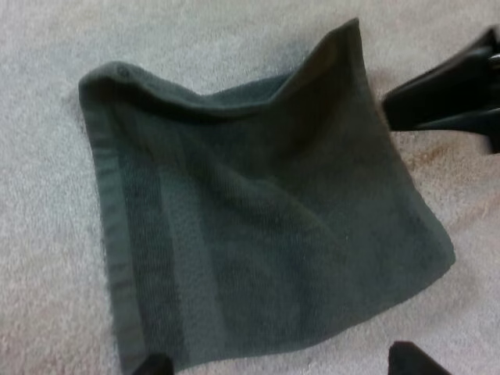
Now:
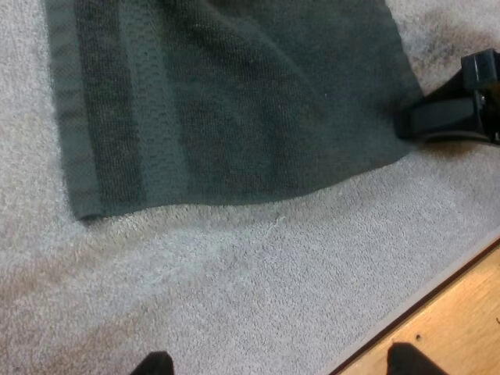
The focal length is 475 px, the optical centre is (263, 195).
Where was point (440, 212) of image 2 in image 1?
[466, 342]
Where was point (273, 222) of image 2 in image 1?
[306, 368]
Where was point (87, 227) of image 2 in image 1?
out of view
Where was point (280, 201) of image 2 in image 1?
[311, 346]
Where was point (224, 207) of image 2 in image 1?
[259, 357]
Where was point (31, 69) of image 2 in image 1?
[86, 246]
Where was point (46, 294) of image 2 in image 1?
out of view
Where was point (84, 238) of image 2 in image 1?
out of view
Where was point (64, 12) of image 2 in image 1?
[115, 193]
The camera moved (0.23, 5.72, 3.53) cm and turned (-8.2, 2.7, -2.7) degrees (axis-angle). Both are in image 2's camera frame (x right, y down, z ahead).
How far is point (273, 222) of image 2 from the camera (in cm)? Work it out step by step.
Same point in image 1: (306, 368)
Lens distortion: small
Corrected for the turn = (306, 368) rotated by (8.2, -2.7, 2.7) degrees = (276, 295)
Parallax in y = 295 - 222 = 73 px
Pixels from centre = 295 - 195 = 100 px
Depth = (focal length * move down - pixels from centre * move ahead) / parallax = (475 * 5.72 - 100 * 3.53) / 73 = (2717 - 353) / 73 = 2364 / 73 = 32.4 cm
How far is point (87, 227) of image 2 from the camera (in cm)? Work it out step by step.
Same point in image 1: out of view, so can't triangulate
Depth ~ 28.6 cm
